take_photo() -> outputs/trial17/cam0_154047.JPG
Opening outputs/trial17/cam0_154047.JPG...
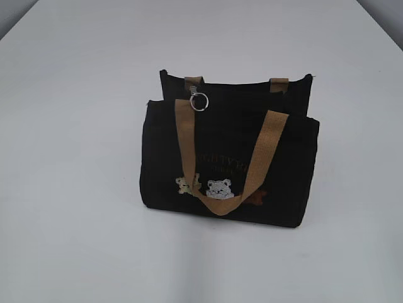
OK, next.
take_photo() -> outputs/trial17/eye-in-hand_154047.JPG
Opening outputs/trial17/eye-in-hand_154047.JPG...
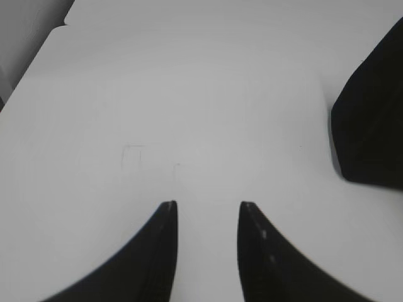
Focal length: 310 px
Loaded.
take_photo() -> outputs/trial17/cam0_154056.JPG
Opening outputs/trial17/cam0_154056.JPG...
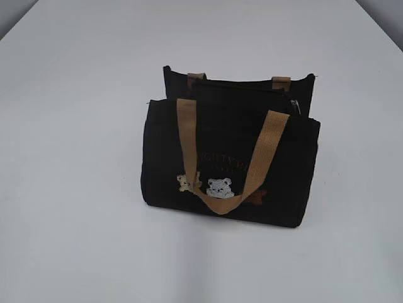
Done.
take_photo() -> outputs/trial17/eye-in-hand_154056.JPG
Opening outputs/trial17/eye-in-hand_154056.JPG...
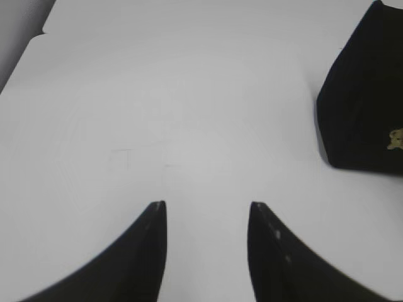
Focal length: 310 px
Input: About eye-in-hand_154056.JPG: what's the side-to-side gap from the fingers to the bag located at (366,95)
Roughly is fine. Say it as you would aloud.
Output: right by fifteen centimetres
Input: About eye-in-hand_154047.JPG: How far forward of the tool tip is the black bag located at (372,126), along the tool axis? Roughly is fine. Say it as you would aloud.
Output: nineteen centimetres
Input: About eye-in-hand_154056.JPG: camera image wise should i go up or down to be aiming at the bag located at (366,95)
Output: up
